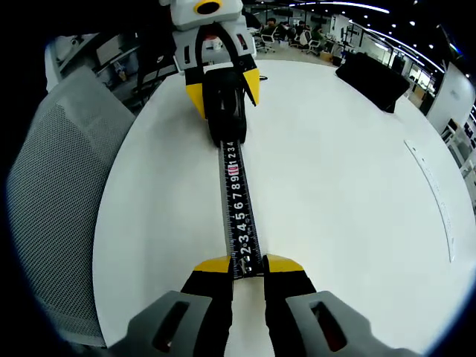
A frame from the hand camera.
Hey, how wide's the tape measure at x=243, y=245 (centimeters)? Answer in a sentence.
Side to side, the width of the tape measure at x=243, y=245 is about 2.5 centimetres.
